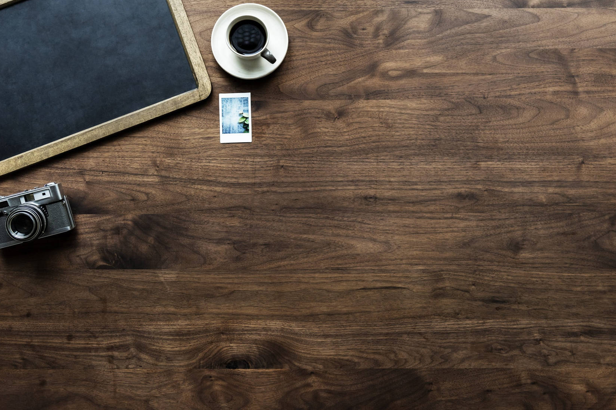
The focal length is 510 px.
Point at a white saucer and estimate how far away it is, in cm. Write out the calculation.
Position in the image: (258, 61)
Edges: (216, 61), (284, 23)
Span in the image = sqrt((284 - 216)**2 + (61 - 23)**2) = 78 px
True span ~ 13.3 cm
Depth = focal length * true span / span in the image = 510 * 13.3 / 78 = 87.0 cm
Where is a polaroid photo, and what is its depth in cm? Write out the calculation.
Position in the image: (235, 117)
Edges: (234, 94), (236, 141)
Span in the image = sqrt((236 - 234)**2 + (141 - 94)**2) = 47 px
True span ~ 8.3 cm
Depth = focal length * true span / span in the image = 510 * 8.3 / 47 = 90.1 cm
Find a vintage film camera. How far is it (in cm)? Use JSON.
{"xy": [28, 216], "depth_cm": 82.9}
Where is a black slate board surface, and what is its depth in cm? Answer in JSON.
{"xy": [72, 57], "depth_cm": 88.2}
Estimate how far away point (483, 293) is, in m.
0.88
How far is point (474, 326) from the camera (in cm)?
88.3
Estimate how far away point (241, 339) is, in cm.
87.9
